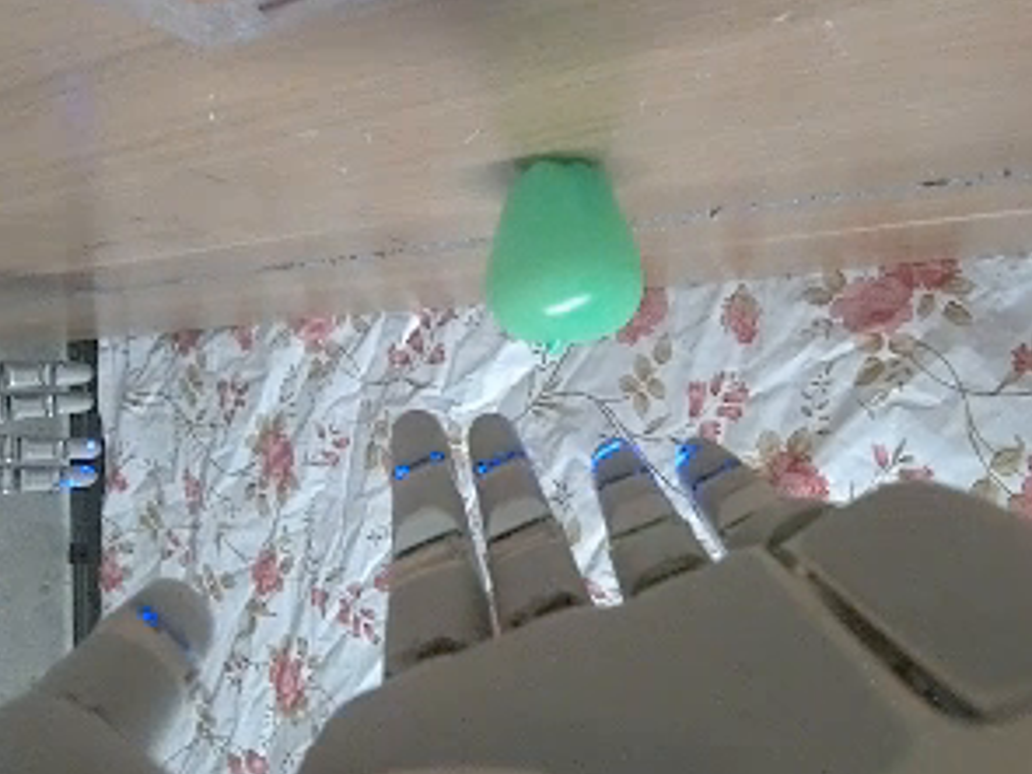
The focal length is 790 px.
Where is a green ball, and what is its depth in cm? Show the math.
Pixel: (561, 257)
Edges: (491, 253), (634, 253)
Apparent size = 634 - 491 = 143 px
True size ≈ 6.2 cm
Depth = focal length · true size / apparent size = 790 · 6.2 / 143 = 34.3 cm
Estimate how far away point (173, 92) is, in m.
0.261
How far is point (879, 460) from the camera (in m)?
0.642
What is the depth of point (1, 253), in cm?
49.4
